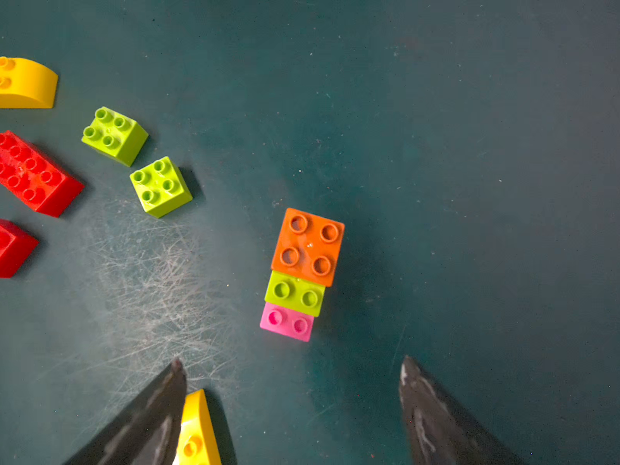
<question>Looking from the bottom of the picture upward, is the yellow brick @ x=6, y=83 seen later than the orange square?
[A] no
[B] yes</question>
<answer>B</answer>
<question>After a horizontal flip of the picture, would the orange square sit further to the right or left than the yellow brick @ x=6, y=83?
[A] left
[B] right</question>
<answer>A</answer>
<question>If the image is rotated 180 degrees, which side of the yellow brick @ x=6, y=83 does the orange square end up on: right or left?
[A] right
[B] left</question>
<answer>B</answer>
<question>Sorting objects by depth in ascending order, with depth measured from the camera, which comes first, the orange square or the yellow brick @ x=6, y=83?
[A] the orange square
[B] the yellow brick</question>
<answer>A</answer>
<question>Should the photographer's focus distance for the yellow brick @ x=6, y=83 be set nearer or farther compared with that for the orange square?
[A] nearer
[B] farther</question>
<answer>B</answer>
